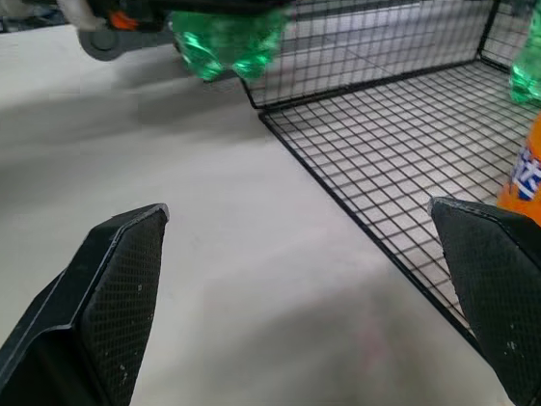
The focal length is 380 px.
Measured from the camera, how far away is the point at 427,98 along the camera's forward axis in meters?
0.345

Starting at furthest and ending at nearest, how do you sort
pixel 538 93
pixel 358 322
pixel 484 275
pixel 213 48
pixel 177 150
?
pixel 538 93 > pixel 177 150 > pixel 213 48 > pixel 358 322 > pixel 484 275

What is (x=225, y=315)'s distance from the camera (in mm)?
173

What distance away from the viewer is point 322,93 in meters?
0.348

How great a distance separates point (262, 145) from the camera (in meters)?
0.287

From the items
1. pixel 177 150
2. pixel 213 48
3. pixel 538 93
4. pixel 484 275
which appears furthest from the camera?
pixel 538 93

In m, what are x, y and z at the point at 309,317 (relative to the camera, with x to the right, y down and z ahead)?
(0.017, 0.052, 0.173)

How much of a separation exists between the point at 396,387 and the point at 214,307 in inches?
3.29

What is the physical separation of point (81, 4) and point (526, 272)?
22.7 cm

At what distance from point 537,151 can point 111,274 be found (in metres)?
0.193

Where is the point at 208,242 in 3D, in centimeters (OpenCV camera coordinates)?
(-3.4, 2.2, 21.0)

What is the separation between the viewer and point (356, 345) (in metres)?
0.163

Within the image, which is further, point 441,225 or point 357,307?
point 357,307

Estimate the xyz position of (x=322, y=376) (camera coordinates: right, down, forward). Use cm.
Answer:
(2.1, 7.0, 15.3)

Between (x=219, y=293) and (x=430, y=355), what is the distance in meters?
0.096

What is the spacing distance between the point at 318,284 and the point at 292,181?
0.086 metres

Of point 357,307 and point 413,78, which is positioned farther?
point 413,78

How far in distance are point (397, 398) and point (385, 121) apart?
0.741 ft

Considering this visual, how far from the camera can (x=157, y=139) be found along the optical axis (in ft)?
0.966

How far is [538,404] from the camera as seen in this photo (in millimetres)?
66

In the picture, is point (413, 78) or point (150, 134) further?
point (413, 78)

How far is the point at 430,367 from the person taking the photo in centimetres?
15.6

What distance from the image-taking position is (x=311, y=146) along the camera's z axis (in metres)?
0.286
